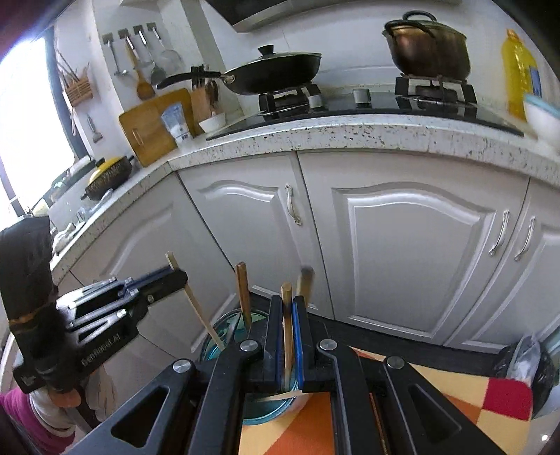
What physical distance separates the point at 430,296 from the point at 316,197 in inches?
15.08

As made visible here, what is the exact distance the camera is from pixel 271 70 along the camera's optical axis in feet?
1.379

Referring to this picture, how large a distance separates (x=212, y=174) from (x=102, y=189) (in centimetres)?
53.8

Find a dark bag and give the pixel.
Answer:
[525,364]

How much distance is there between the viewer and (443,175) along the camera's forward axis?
256mm

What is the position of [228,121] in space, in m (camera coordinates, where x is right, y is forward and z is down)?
(-0.241, 0.824, -0.564)

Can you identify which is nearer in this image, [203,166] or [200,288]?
[203,166]

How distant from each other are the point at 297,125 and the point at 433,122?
23.2 centimetres

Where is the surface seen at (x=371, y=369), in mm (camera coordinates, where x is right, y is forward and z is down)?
(33, 66, 45)

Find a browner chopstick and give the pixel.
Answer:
(287, 336)

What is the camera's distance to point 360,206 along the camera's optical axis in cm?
39.4

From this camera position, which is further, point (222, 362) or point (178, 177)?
point (178, 177)

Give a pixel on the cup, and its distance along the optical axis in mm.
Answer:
(232, 323), 228 mm

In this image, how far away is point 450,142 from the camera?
0.199 m

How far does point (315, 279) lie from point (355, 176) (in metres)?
0.384

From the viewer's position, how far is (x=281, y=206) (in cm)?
50.5

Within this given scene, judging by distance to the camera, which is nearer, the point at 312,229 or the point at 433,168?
the point at 433,168

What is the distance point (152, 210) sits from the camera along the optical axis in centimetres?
57.7

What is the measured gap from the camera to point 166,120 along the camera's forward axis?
70.2 centimetres

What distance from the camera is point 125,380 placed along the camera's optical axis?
523 mm
